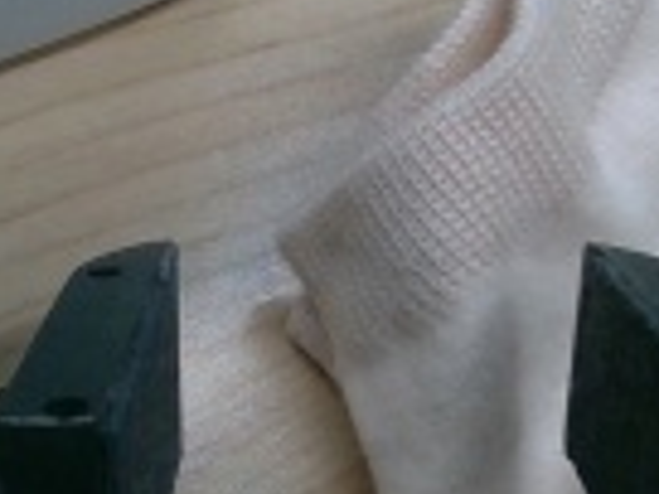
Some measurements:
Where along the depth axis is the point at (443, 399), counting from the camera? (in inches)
4.0 in or so.
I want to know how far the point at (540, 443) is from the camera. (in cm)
10.3 cm from the camera.
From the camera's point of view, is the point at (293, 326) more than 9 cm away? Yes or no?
yes
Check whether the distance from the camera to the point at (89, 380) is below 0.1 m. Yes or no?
yes
